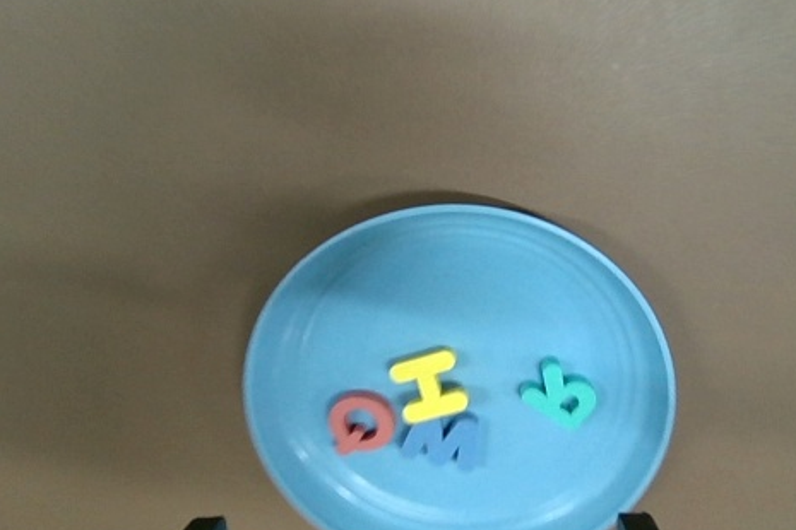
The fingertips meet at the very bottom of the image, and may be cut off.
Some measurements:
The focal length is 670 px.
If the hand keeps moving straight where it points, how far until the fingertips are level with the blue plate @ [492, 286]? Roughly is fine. 15 cm
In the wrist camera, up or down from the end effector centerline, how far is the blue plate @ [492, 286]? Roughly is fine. Up: 4 cm
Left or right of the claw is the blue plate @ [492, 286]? Right
